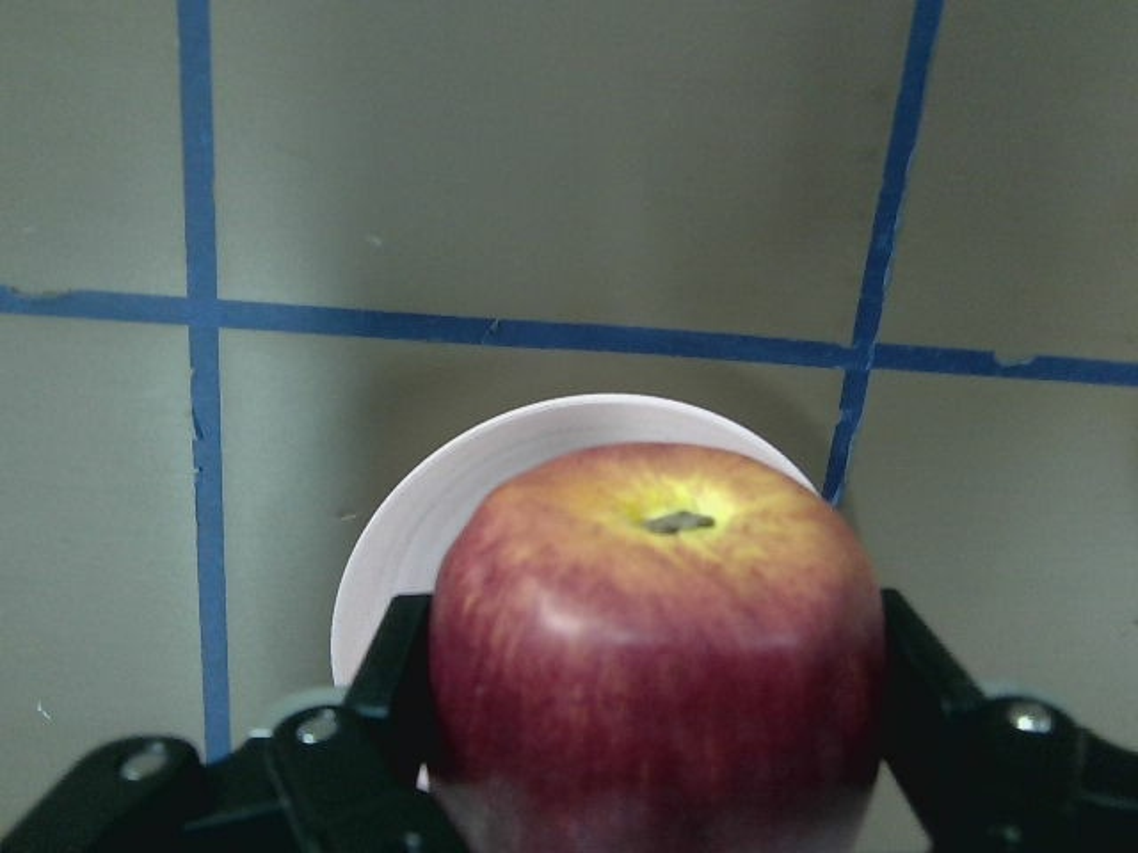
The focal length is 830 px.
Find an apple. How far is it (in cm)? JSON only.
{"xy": [658, 626], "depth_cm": 11.3}
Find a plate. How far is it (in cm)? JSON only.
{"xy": [413, 528], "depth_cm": 30.0}
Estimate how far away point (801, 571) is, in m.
0.123
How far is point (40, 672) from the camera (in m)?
0.321
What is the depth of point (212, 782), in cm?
10.2
